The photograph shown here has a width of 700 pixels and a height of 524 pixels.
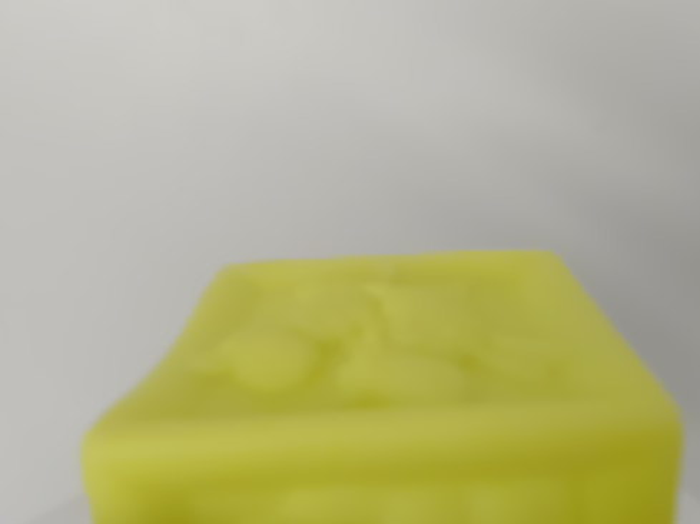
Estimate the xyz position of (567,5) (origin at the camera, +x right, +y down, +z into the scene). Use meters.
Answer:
(0.098, -0.116, 0.322)

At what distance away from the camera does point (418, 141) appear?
1.133ft

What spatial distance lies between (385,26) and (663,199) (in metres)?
0.157

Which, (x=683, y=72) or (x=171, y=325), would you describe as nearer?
(x=683, y=72)

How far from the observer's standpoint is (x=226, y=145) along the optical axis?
353 mm

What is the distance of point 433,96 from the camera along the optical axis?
0.339m

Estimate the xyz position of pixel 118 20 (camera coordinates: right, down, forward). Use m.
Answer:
(-0.105, -0.110, 0.340)

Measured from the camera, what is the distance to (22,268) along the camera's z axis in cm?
37.9

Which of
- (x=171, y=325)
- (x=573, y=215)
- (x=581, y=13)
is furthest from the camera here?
(x=171, y=325)

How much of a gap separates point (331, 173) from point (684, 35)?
0.175 m

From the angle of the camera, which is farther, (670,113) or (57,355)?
(57,355)

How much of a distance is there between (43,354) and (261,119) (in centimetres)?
17.0

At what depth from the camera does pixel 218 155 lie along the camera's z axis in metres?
0.355

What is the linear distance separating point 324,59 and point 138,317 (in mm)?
162

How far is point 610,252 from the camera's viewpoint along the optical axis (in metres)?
0.354

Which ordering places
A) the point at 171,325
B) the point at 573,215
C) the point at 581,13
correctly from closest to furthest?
the point at 581,13
the point at 573,215
the point at 171,325

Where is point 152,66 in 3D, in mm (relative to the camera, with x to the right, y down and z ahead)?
(-91, -91, 345)

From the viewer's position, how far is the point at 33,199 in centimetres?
36.8

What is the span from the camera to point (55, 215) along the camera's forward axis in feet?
1.213

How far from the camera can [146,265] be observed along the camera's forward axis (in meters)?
0.374

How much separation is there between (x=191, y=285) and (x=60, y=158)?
0.086 m

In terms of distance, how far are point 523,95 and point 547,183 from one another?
0.146ft
